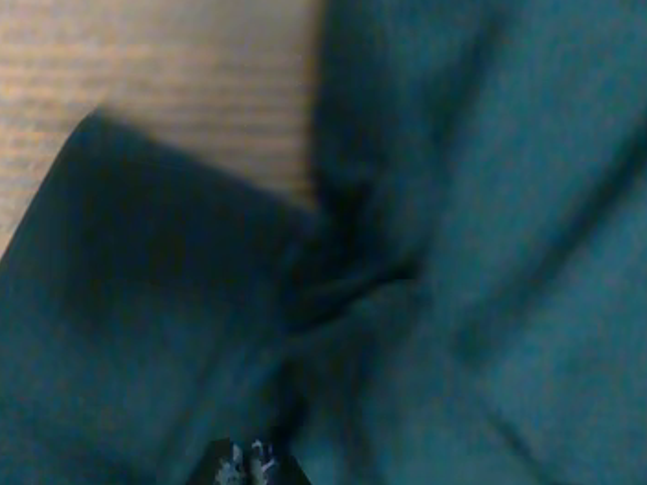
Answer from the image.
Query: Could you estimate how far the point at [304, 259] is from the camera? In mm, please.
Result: Maybe 164 millimeters.
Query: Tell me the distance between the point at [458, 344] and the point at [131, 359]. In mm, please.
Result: 91 millimeters or so.
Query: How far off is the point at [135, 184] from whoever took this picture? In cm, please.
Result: Roughly 15.4 centimeters from the viewpoint.
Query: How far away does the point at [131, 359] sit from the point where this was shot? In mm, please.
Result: Looks like 151 millimeters.
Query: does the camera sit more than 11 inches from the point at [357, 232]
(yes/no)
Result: no
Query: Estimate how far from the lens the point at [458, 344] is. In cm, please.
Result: Estimated at 17.3 centimeters.
